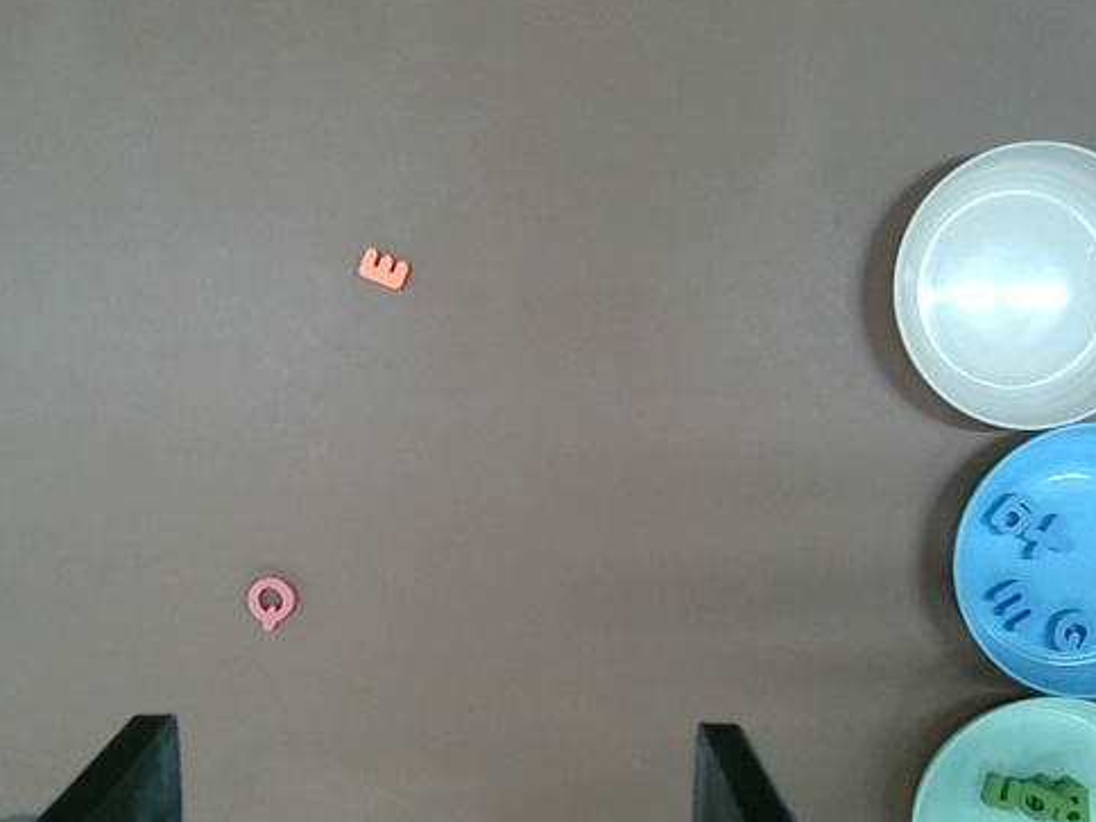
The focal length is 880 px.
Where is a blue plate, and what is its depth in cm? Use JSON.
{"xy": [1083, 546], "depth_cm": 63.4}
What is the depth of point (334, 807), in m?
0.65
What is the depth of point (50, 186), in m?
0.62
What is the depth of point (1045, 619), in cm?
63.7
